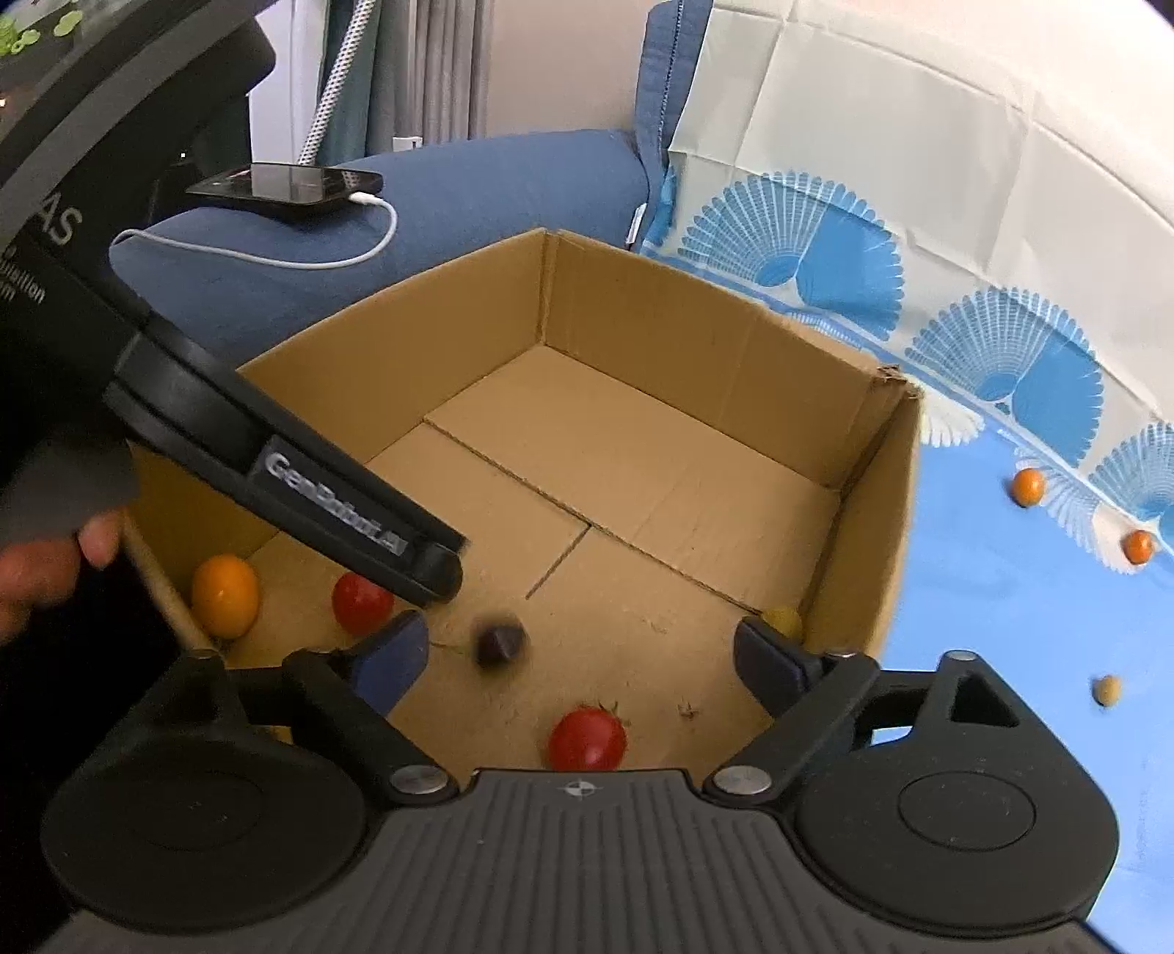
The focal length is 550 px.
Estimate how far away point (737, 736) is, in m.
0.230
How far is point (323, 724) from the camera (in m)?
0.070
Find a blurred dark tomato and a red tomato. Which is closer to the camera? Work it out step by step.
Blurred dark tomato: at (501, 641), depth ~ 24.8 cm
Red tomato: at (588, 738), depth ~ 19.9 cm
Depths: 19.9 < 24.8
Closer: red tomato
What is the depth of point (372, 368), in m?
0.292
